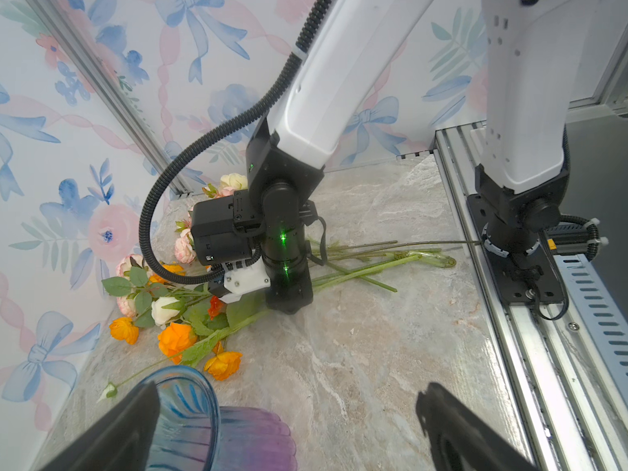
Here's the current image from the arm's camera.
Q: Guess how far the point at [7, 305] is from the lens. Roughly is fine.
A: 0.42 m
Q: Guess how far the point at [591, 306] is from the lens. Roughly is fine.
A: 0.39 m
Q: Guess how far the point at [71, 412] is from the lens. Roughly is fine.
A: 0.45 m
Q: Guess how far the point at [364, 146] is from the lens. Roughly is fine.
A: 0.70 m
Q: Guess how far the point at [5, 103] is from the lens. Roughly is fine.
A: 0.44 m
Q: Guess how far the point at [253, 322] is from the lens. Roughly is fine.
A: 0.48 m
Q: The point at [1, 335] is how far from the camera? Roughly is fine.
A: 0.40 m
